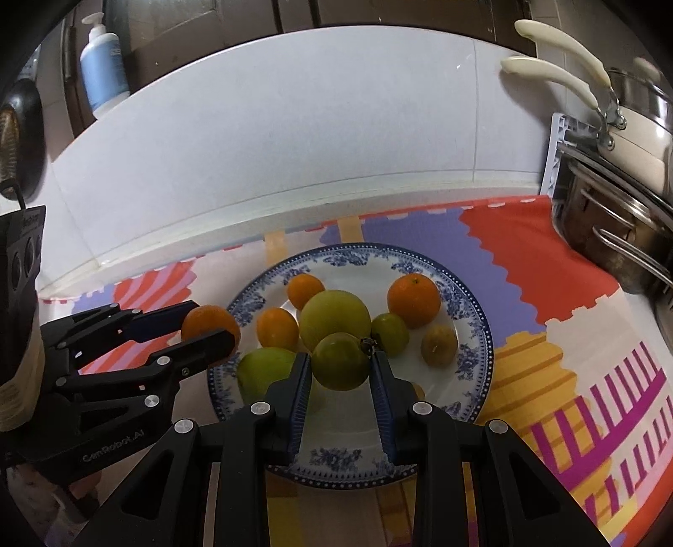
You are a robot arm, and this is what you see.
pixel [206, 276] to pixel [228, 324] dist (millimeters): 164
direct distance pixel [494, 415]–pixel [255, 253] (millimeters): 283
pixel [448, 168] / pixel [194, 163] distance (millimeters): 306
front-most of pixel [389, 327], pixel [255, 253]: pixel [389, 327]
